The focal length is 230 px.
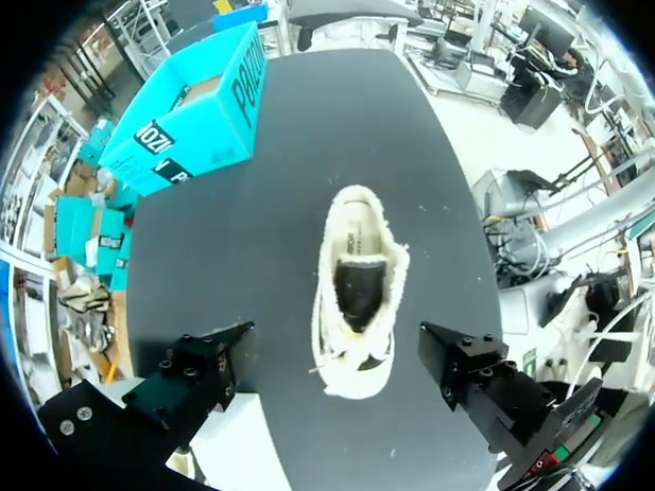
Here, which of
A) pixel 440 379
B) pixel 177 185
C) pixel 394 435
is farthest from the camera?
pixel 177 185

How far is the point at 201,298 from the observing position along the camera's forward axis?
0.983ft

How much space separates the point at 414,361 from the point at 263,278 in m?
0.239

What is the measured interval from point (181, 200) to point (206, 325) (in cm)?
23.1

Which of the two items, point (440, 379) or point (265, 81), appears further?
point (265, 81)

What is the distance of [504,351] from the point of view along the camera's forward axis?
0.194 feet

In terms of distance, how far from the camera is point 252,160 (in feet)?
1.189

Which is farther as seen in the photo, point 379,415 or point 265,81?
point 265,81

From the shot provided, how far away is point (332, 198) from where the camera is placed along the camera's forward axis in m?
0.332

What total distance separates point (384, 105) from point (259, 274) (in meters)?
0.402

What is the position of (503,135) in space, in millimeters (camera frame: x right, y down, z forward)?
(1442, -929, 1256)

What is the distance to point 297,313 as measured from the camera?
0.289 m

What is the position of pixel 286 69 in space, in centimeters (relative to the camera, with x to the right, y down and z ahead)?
(-11.4, -46.2, 44.8)

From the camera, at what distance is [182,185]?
361 mm

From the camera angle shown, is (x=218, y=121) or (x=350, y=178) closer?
(x=218, y=121)

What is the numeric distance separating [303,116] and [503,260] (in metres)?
1.083

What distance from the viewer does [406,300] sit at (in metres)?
0.285

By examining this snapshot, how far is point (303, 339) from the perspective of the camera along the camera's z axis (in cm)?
27.8

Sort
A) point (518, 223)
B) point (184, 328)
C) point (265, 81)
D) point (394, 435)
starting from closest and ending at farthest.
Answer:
point (394, 435) → point (184, 328) → point (265, 81) → point (518, 223)

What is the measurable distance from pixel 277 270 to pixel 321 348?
12.4 centimetres

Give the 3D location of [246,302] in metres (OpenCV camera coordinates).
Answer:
(-0.114, 0.080, 0.296)

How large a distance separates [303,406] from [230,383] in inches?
9.84

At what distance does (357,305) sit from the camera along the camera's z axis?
0.218 metres
